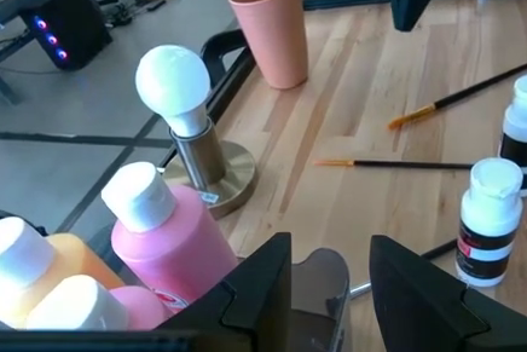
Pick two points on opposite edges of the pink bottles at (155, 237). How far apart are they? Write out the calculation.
Actual size ~ 4.7 cm
Edges: (127, 264), (200, 197)
Size in pixels = sqrt((200 - 127)**2 + (264 - 197)**2) = 99 px
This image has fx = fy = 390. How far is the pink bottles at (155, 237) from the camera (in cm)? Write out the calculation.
Distance = focal length * actual size / size in pixels = 390 * 4.7 / 99 = 18.5 cm
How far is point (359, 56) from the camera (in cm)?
53.3
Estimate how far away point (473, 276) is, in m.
0.269
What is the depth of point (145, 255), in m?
0.183
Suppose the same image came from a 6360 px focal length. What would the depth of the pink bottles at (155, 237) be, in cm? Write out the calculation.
Distance = focal length * actual size / size in pixels = 6360 * 4.7 / 99 = 301.9 cm
